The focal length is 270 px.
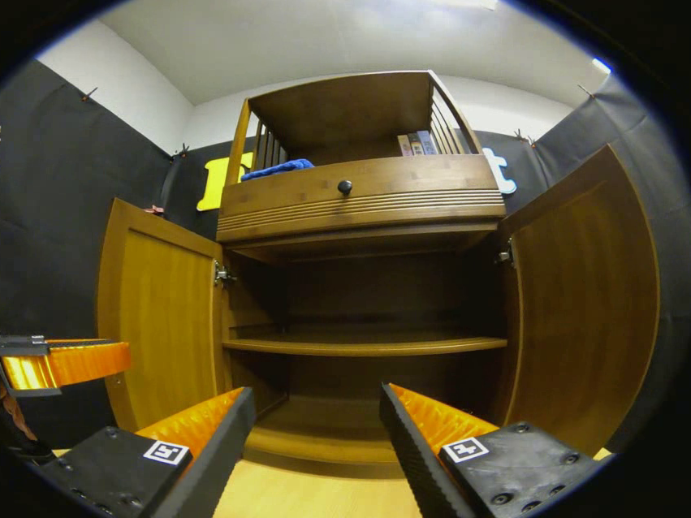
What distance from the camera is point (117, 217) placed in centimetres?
14.9

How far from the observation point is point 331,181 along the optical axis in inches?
11.77

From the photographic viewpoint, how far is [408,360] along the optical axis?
500 millimetres

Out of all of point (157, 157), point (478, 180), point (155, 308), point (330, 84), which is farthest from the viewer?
point (157, 157)

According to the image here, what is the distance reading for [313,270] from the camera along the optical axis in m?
0.580

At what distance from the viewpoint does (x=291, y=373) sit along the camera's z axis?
523 mm

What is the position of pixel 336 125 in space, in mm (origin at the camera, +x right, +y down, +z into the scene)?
(-12, -373, 567)

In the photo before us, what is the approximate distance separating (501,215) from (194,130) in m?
1.865

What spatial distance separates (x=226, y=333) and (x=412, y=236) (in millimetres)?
283

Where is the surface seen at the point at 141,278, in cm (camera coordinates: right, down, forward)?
(-17.7, 1.7, 17.8)

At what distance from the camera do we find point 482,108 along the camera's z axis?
0.978 m

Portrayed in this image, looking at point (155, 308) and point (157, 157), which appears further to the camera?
point (157, 157)

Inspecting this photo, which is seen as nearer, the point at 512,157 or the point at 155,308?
the point at 155,308

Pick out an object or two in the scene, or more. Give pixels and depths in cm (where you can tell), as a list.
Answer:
- blue cloth [279,168]
- wooden shoe cabinet [360,208]: 28.5 cm

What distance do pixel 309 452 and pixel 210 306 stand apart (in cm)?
26.7

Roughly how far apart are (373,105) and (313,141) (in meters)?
0.207

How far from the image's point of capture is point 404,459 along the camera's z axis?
0.076 metres

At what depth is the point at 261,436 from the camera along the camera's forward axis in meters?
0.303
